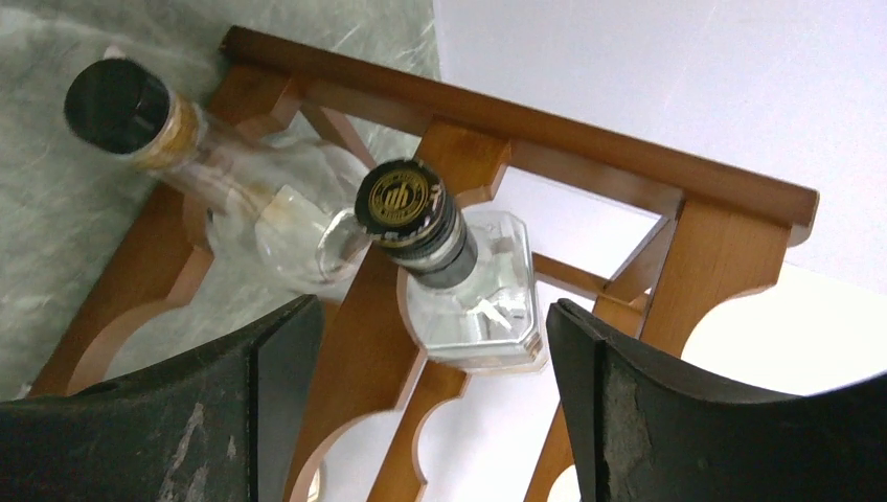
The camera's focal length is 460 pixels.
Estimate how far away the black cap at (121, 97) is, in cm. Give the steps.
Real span: about 2.8 cm
Endpoints: (92, 143), (143, 66)
Span in the image = sqrt((143 - 92)^2 + (143 - 66)^2) = 92 px
Depth = focal length * real span / span in the image = 460 * 2.8 / 92 = 14.0 cm
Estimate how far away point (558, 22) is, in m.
0.39
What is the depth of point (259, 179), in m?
0.19
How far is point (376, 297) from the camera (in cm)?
17.8
